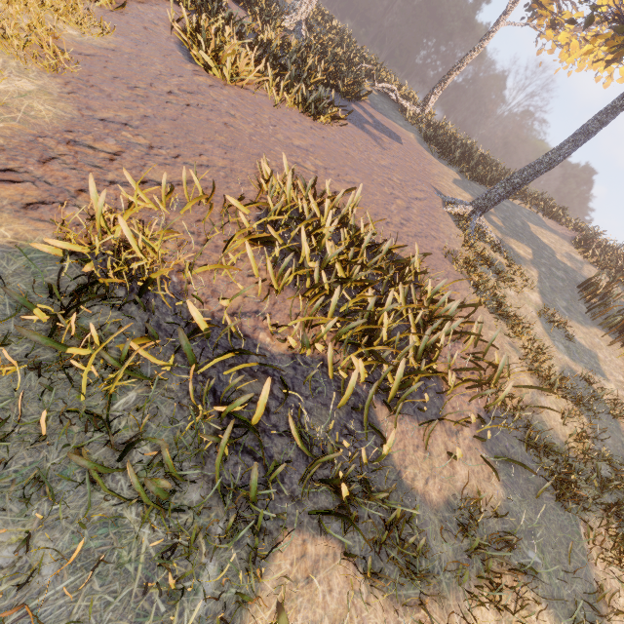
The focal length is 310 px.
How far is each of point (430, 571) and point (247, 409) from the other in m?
2.81

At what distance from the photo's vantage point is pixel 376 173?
11836 mm

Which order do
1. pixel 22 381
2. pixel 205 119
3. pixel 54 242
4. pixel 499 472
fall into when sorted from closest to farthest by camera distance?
pixel 22 381 < pixel 54 242 < pixel 499 472 < pixel 205 119

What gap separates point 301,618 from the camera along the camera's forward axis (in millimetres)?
2768

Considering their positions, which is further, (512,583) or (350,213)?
(350,213)

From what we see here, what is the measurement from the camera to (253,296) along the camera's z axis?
15.5ft

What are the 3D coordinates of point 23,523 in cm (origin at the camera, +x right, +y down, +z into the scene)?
(-213, 156, 231)

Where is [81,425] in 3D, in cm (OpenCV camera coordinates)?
(-209, 103, 282)

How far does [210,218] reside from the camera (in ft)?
16.6

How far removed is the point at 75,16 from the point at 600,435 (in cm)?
1646

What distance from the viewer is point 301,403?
4.12 metres

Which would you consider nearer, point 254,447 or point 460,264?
point 254,447

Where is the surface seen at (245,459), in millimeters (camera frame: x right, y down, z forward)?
(-717, 1585, 3348)

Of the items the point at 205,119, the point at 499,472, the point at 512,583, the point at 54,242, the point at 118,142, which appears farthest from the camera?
the point at 205,119

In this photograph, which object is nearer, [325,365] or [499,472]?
[325,365]

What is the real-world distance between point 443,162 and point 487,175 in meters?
5.77

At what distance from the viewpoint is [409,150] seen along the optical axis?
17094 mm

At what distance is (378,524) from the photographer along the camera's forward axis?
364 cm

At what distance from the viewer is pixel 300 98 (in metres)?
11.3

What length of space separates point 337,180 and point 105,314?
770cm

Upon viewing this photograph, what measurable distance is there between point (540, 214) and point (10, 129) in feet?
87.3

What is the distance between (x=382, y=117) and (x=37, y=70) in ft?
59.0

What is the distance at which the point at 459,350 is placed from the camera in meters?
6.85
